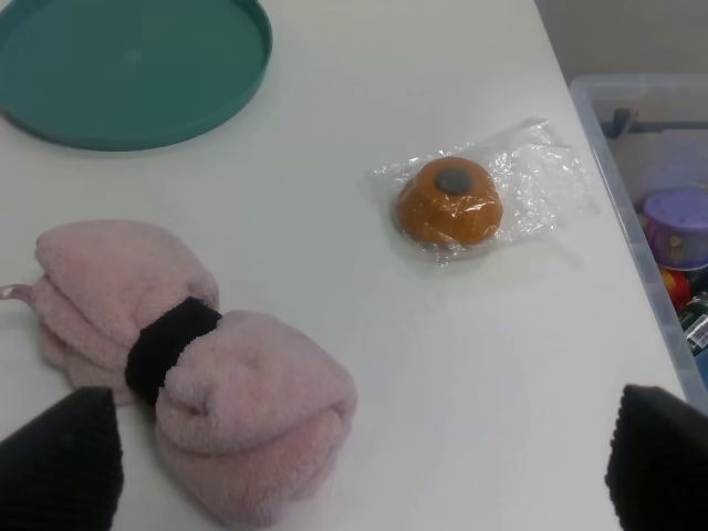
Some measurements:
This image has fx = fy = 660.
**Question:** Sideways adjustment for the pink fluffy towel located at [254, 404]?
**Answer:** left 0.046 meters

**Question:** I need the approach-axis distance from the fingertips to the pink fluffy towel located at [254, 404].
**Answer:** 0.144 meters

